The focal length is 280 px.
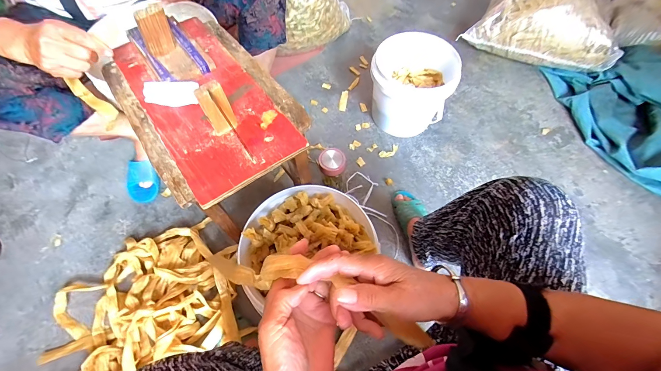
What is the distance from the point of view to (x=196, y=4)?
670 mm

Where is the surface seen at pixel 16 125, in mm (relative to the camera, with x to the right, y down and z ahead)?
(-668, -127, 596)

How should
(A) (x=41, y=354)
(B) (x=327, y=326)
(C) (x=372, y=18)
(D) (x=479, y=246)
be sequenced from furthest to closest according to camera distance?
(C) (x=372, y=18)
(A) (x=41, y=354)
(D) (x=479, y=246)
(B) (x=327, y=326)

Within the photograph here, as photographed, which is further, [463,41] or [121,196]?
[463,41]

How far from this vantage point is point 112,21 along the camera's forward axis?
0.634 m

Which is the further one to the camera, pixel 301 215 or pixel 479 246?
pixel 301 215

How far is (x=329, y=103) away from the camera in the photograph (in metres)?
1.011

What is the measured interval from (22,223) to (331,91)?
1.026 meters

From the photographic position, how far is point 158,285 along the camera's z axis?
0.689 m

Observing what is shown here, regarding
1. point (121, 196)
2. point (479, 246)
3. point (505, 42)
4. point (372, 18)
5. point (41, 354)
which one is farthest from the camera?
point (372, 18)

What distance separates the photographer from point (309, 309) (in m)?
0.288

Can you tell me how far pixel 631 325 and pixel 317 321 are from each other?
286mm

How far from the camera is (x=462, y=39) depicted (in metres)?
1.063

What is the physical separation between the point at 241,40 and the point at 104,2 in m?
0.298

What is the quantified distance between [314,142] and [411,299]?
0.759 meters

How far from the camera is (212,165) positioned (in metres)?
0.385

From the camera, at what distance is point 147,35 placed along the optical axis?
0.418m

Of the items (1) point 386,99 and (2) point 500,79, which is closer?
(1) point 386,99

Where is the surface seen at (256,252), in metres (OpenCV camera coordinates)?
(-0.150, 0.137, 0.567)

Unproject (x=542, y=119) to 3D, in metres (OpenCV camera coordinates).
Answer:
(0.750, -0.235, 0.992)

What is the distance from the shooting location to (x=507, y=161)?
91.8 cm

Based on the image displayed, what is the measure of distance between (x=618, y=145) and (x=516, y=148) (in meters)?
0.317

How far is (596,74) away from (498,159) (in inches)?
20.58
